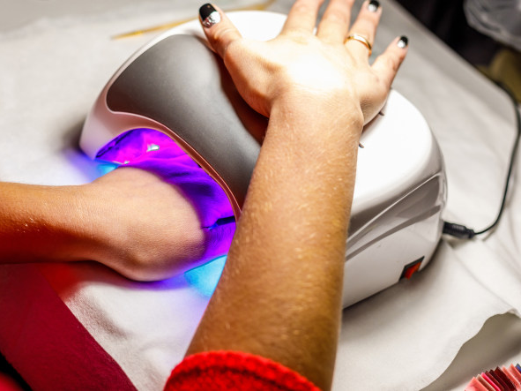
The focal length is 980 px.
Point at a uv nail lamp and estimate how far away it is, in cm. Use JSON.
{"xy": [236, 133], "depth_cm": 50.1}
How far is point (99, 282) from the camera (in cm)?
50.3
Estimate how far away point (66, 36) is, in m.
0.669
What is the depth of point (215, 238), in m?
0.520
